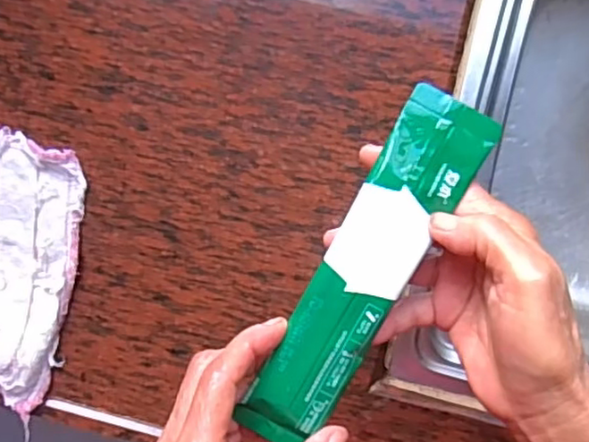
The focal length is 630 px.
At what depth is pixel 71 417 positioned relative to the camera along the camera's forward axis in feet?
1.328

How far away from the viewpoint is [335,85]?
379 mm

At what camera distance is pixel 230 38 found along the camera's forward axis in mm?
384

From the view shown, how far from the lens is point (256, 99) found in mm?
385

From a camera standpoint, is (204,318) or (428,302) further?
(204,318)

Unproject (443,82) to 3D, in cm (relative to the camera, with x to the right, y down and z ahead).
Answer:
(8.8, -8.2, 37.2)

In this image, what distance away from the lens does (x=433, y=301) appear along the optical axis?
31.8 cm

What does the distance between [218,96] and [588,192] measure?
37.5 centimetres

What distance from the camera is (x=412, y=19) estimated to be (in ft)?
1.222

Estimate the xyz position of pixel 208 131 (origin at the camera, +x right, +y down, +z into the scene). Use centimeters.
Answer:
(-5.3, -5.5, 38.8)

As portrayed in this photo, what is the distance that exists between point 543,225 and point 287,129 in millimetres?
314

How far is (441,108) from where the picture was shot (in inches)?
11.29

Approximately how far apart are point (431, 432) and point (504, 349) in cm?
14.3

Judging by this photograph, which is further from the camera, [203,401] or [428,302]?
[428,302]

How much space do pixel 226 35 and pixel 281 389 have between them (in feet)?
0.703

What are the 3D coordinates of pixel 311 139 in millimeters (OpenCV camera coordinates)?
(10, -50, 382)

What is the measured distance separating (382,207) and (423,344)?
0.141 meters

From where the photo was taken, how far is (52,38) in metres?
0.393

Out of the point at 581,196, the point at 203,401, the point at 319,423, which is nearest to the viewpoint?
the point at 203,401

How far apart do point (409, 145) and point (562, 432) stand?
0.142 meters

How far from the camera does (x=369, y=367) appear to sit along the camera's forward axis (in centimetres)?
38.9

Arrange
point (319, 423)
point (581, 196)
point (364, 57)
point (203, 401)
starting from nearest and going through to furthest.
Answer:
point (203, 401)
point (319, 423)
point (364, 57)
point (581, 196)

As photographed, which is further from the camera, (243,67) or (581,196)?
(581,196)
